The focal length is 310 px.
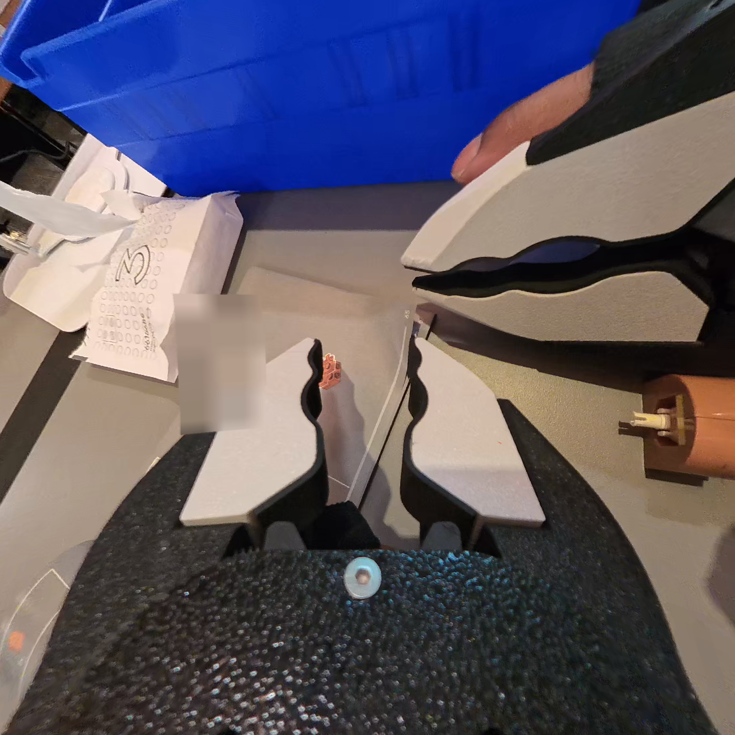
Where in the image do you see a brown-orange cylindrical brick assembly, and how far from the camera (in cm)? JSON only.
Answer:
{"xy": [696, 429], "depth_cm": 9.0}

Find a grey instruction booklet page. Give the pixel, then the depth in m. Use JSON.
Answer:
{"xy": [358, 318], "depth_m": 0.169}

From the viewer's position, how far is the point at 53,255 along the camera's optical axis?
28.4 centimetres

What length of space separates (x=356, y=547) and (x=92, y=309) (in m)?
0.243

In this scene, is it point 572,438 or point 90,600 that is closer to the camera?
point 90,600

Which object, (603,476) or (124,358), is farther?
(124,358)

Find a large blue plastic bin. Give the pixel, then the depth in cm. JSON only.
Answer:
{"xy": [318, 99], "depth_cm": 13.7}

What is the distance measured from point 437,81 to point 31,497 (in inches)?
13.64

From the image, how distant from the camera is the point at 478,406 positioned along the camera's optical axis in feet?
0.293

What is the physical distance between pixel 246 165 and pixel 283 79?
2.92 inches

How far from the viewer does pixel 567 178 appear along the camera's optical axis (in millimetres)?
77

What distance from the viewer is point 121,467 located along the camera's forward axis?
19.8cm

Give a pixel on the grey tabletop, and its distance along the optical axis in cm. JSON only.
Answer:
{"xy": [557, 397], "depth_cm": 13.1}

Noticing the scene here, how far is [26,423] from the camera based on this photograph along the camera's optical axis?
0.241 meters

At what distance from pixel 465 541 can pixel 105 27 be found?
0.730ft

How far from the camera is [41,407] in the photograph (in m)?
0.240

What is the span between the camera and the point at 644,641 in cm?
4.6

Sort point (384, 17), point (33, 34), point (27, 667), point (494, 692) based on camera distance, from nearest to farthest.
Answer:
point (494, 692)
point (384, 17)
point (27, 667)
point (33, 34)

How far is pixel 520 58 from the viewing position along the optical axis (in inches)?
4.19

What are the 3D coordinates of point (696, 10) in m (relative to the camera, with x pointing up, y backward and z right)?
(0.070, -0.061, 0.065)

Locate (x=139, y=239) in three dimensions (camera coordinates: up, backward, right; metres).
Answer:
(0.087, -0.210, -0.155)
